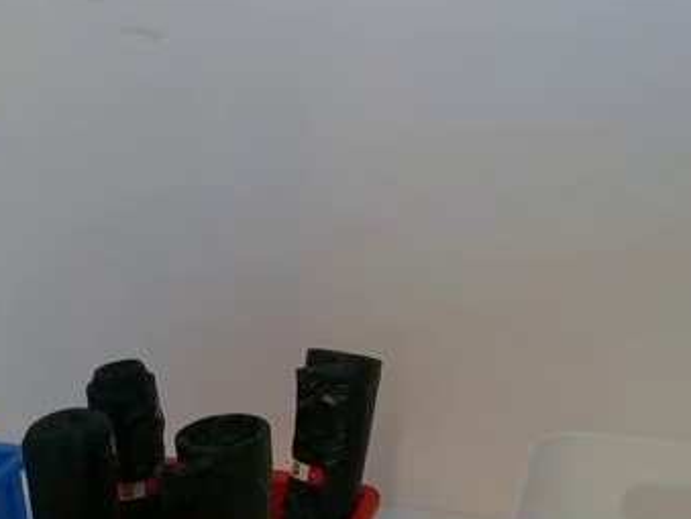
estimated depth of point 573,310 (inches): 21.0
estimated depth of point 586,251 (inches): 20.5
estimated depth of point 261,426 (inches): 15.4
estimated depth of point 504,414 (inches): 22.5
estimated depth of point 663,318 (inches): 20.3
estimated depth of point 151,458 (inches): 18.5
